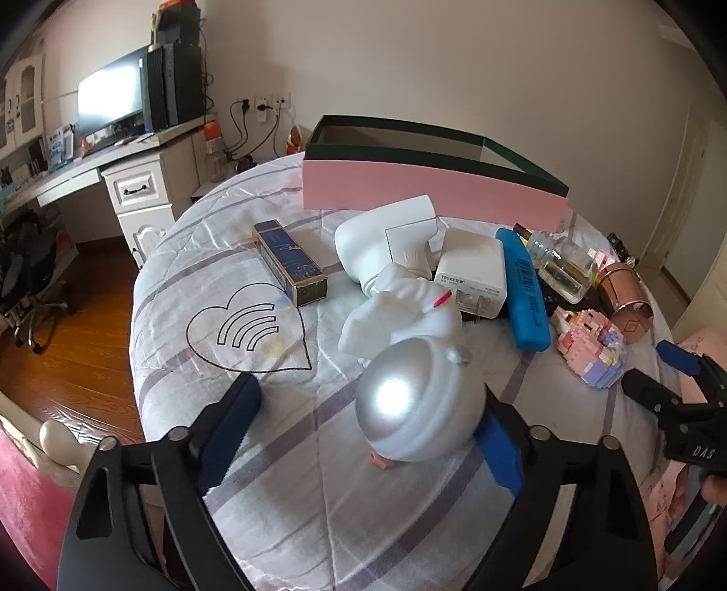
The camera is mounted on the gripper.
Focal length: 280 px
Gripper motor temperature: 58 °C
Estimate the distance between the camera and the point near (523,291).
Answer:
around 13.9 cm
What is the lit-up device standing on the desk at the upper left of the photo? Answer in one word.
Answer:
Monitor
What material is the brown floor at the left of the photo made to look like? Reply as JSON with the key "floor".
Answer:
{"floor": "wood"}
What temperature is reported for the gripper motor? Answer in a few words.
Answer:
58 °C
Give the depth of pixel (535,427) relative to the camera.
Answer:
around 6.9 cm
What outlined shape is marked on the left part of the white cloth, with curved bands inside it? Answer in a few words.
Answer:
A heart
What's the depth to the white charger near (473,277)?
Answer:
around 13.1 cm
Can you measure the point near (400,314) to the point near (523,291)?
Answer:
around 8.5 cm
